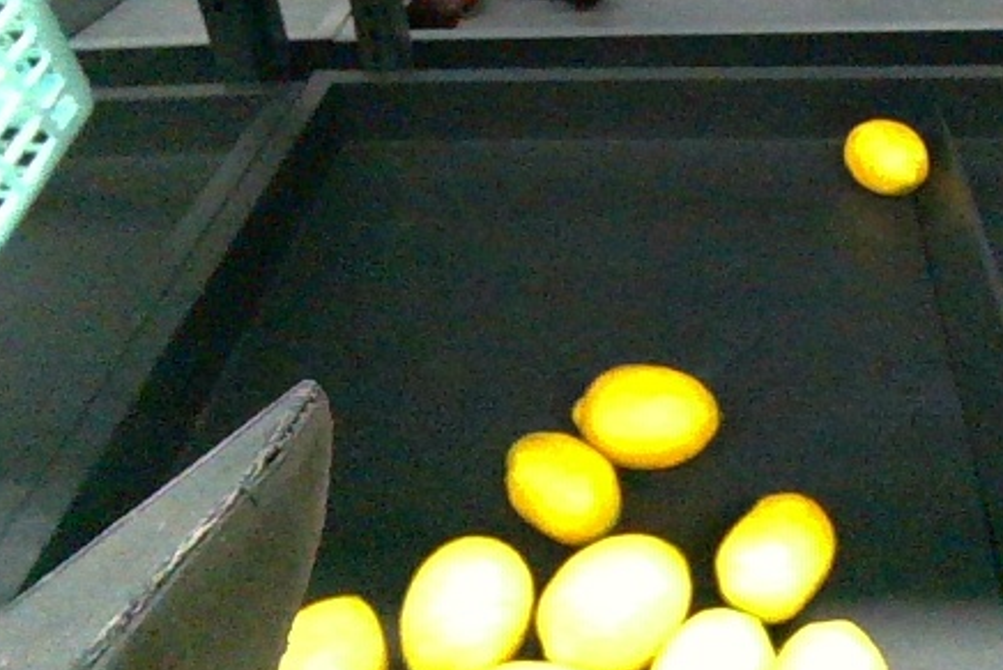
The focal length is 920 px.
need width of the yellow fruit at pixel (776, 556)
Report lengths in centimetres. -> 5.5 cm
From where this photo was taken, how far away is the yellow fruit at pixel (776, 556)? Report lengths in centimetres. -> 50.5 cm
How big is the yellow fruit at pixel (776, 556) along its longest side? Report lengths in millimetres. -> 77 mm
